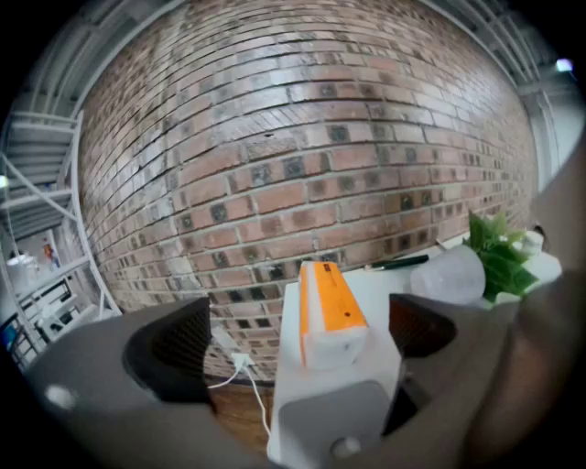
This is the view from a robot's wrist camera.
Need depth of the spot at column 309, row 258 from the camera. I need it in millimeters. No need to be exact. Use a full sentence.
The z-distance from the camera to the spot at column 309, row 258 is 374 mm.

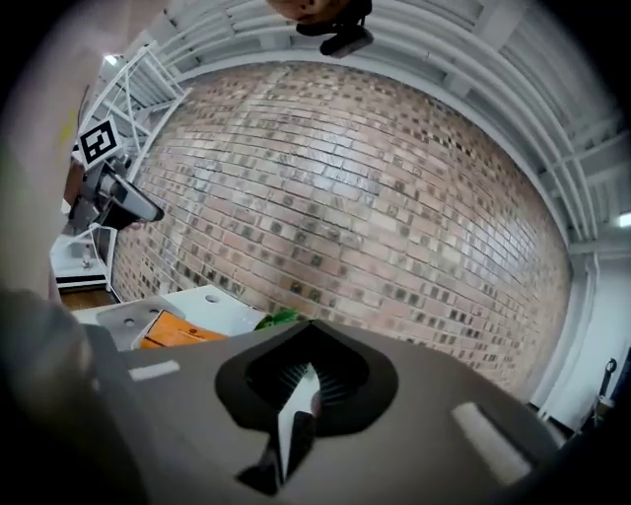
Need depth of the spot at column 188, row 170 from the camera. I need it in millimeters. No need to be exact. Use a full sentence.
The z-distance from the camera to the spot at column 188, row 170 is 592 mm.

